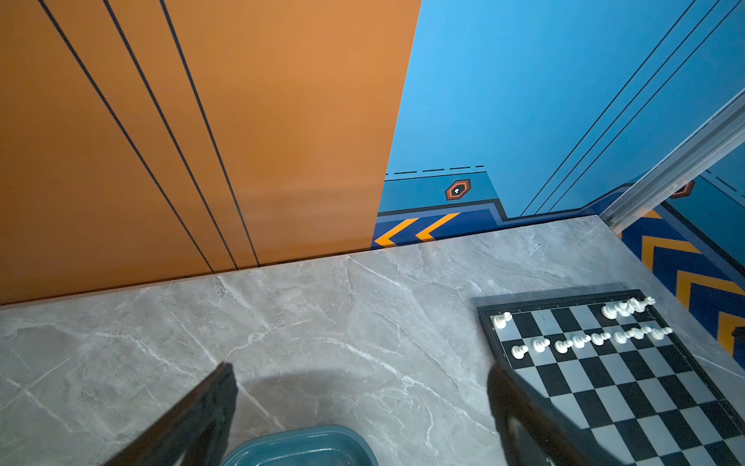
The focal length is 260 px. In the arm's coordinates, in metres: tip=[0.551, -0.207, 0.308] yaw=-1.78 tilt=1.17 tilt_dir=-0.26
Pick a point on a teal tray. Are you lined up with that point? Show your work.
Teal tray: pixel (330, 445)
Spot straight below the gripper: (334, 435)
Offset right in the image ≈ -0.003 m
Offset up in the image ≈ -0.006 m
Image right, in the arm's axes = (cos(yaw), sin(yaw)) = (cos(-1.78), sin(-1.78)) = (-0.208, -0.978)
Image up, in the arm's axes = (-sin(yaw), cos(yaw)) = (0.978, -0.208)
Move = offset right × image right + offset up × image up = -0.003 × (-0.208, -0.978) + (-0.006) × (0.978, -0.208) = (-0.005, 0.004) m
New position = tip + move = (0.551, -0.207) + (-0.005, 0.004) = (0.546, -0.203) m
Distance to move = √((-0.005)² + 0.004²) = 0.006 m
Lined up (within 0.02 m)? 0.006 < 0.02, so yes
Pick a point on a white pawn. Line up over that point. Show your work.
White pawn: pixel (518, 350)
Spot straight below the gripper: (334, 435)
Offset right in the image ≈ 0.256 m
Offset up in the image ≈ 0.092 m
Image right, in the arm's axes = (cos(yaw), sin(yaw)) = (cos(-1.78), sin(-1.78)) = (-0.208, -0.978)
Image up, in the arm's axes = (-sin(yaw), cos(yaw)) = (0.978, -0.208)
Move = offset right × image right + offset up × image up = 0.256 × (-0.208, -0.978) + 0.092 × (0.978, -0.208) = (0.037, -0.270) m
New position = tip + move = (0.551, -0.207) + (0.037, -0.270) = (0.588, -0.477) m
Distance to move = √(0.037² + (-0.270)²) = 0.273 m
Already lined up (within 0.02 m)? 0.273 ≥ 0.02, so no
